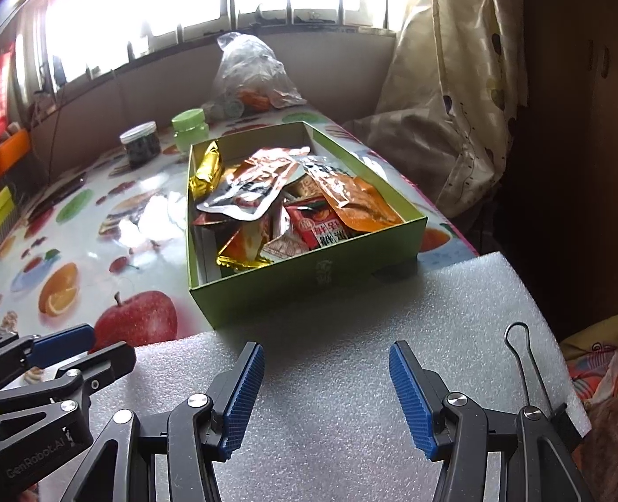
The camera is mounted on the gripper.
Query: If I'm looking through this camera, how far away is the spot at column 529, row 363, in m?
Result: 0.105 meters
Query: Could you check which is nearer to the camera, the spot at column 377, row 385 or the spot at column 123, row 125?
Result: The spot at column 377, row 385
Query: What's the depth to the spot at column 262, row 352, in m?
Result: 0.112 meters
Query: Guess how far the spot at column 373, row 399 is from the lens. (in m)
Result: 0.110 meters
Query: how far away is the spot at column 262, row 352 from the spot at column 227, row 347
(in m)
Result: 0.034 meters
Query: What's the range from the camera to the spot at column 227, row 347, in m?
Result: 0.136 meters
